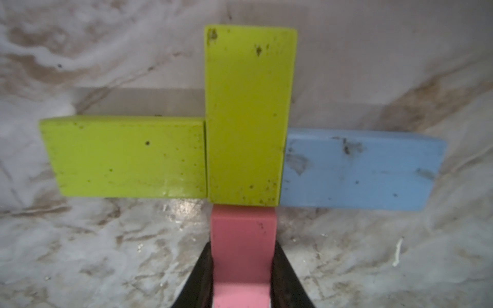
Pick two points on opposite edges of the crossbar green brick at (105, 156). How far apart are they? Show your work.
Real size ≈ 6.0 cm
Endpoints: (48, 156), (205, 157)
Size in the image = √((205 - 48)² + (157 - 156)²) = 157 px
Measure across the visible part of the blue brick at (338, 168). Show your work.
Real size ≈ 6.0 cm
Endpoints: (283, 167), (438, 172)
Size in the image = √((438 - 283)² + (172 - 167)²) = 155 px
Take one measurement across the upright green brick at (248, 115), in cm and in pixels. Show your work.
Real size ≈ 2.9 cm
Endpoints: (205, 113), (288, 117)
Size in the image = √((288 - 205)² + (117 - 113)²) = 83 px
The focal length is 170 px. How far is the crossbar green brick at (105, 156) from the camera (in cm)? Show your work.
Depth = focal length · real size / size in the image = 170 · 6.0 / 157 = 6.5 cm
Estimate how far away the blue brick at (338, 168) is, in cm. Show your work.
Depth = focal length · real size / size in the image = 170 · 6.0 / 155 = 6.6 cm
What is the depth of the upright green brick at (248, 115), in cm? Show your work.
Depth = focal length · real size / size in the image = 170 · 2.9 / 83 = 5.9 cm
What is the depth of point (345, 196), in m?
0.070
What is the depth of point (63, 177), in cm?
6.8
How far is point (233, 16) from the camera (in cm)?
6.4
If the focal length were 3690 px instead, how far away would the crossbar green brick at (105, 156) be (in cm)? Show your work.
Depth = focal length · real size / size in the image = 3690 · 6.0 / 157 = 141.0 cm
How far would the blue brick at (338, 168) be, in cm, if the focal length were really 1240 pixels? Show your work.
Depth = focal length · real size / size in the image = 1240 · 6.0 / 155 = 48.0 cm
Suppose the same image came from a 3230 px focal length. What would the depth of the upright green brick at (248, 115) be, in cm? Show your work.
Depth = focal length · real size / size in the image = 3230 · 2.9 / 83 = 112.9 cm
